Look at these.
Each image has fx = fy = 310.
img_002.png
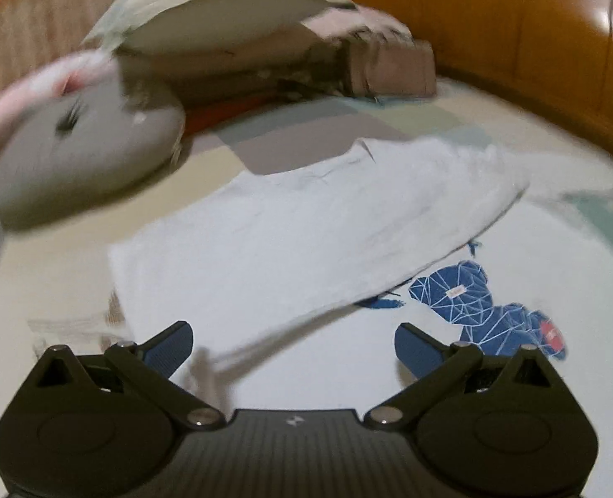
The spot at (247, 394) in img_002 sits 5.9 in from the camera.
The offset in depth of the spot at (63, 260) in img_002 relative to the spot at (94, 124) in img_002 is -3.4 in.
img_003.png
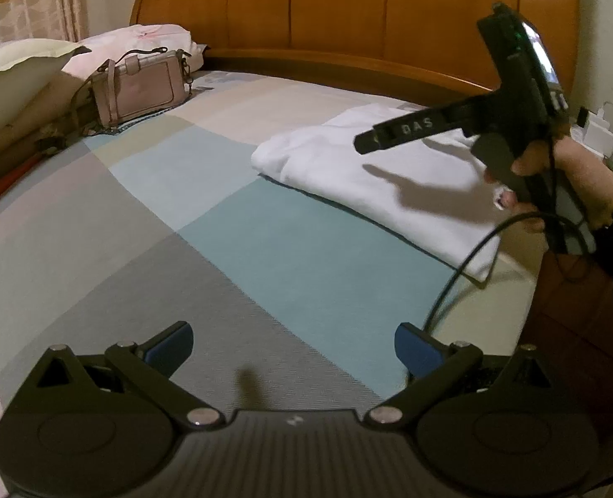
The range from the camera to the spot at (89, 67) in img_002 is 15.8 in.
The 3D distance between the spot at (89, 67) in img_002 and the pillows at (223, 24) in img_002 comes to 10.7 in.
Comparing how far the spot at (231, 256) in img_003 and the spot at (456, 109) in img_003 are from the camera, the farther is the spot at (231, 256) in img_003.
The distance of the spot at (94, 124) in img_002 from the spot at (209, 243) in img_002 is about 11.1 in.
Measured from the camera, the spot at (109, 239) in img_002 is 10.3 in away.
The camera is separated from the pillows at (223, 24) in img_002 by 15.4 in.
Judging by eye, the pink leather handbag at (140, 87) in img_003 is 20.7 in from the camera.
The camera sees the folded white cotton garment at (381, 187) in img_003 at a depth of 11.3 in.
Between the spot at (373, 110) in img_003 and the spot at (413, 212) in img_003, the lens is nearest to the spot at (413, 212) in img_003.
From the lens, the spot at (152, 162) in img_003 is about 15.2 in away.
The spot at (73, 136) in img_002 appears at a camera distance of 11.8 in.
